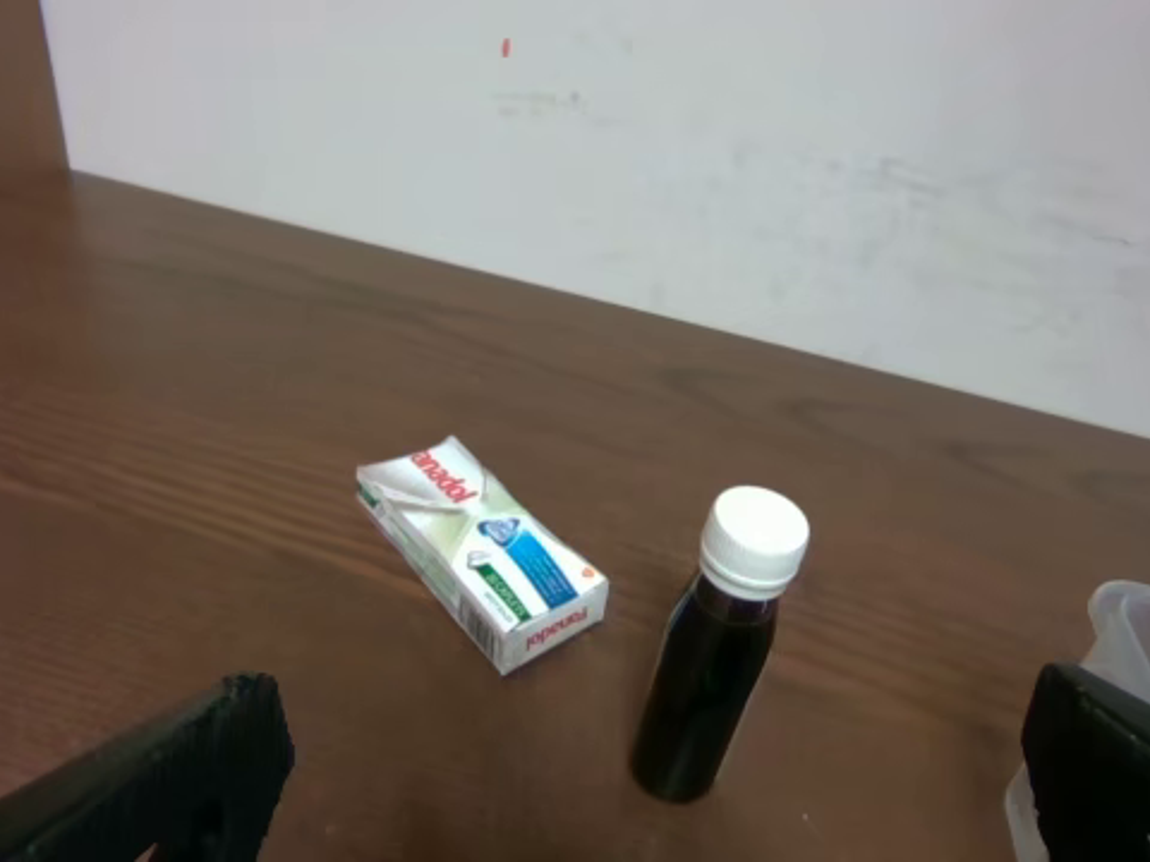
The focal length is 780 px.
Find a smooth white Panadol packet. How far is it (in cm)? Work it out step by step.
Position in the image: (518, 587)
Edges: (430, 585), (522, 508)
Size in the image = sqrt((522 - 430)**2 + (585 - 508)**2) = 120 px
Real size ~ 4.8 cm
Depth = focal length * real size / size in the image = 780 * 4.8 / 120 = 31.2 cm
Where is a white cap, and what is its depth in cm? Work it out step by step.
Position in the image: (758, 525)
Edges: (734, 594), (773, 490)
Size in the image = sqrt((773 - 734)**2 + (594 - 490)**2) = 111 px
Real size ~ 3.3 cm
Depth = focal length * real size / size in the image = 780 * 3.3 / 111 = 23.2 cm
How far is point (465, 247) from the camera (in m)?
0.613
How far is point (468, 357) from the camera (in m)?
0.503
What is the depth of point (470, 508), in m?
0.325
